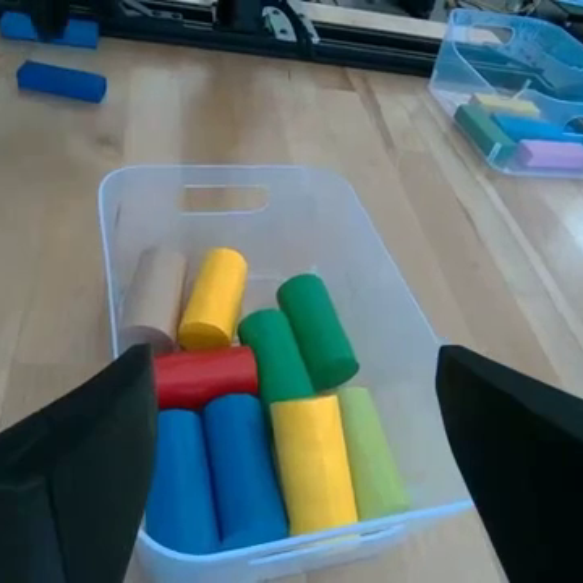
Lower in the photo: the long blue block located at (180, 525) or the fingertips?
The long blue block located at (180, 525)
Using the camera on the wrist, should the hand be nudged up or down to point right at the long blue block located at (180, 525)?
Down
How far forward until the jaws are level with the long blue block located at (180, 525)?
6.5 cm
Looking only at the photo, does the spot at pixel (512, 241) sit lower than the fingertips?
No
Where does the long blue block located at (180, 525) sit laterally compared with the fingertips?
3.8 cm left
